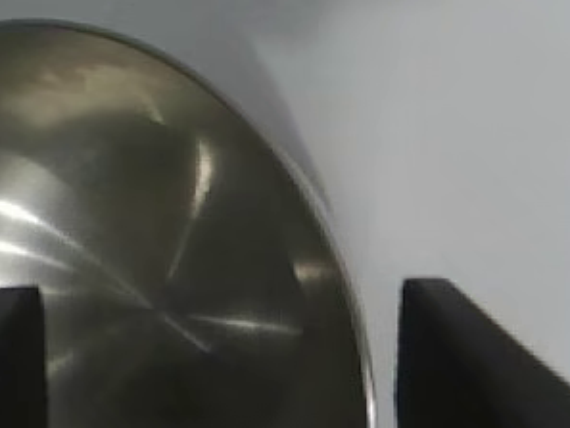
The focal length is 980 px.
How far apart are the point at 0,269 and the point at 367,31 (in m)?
0.159

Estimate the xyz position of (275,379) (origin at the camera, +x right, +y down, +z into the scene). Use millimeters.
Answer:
(-4, 56, 344)

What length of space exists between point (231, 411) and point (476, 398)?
26.3 cm

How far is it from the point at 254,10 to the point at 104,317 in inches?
4.96

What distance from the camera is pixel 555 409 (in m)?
0.092

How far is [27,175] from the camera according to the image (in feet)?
1.159

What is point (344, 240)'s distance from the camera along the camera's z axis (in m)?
0.350

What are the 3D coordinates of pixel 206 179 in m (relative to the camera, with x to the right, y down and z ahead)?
(-0.028, -0.012, 0.347)

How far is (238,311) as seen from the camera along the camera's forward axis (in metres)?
0.350

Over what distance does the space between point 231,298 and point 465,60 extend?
0.115m

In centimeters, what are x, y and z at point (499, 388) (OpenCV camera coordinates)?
(1.9, 1.6, 9.5)

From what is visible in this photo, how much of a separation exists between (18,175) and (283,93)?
101mm

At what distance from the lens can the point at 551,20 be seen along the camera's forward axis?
32.7 centimetres

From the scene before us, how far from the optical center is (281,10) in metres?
0.351

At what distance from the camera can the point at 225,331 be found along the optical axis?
1.156ft

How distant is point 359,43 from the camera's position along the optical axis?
34.4 centimetres

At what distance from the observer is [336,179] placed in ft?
1.145

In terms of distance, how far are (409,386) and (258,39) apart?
251 mm
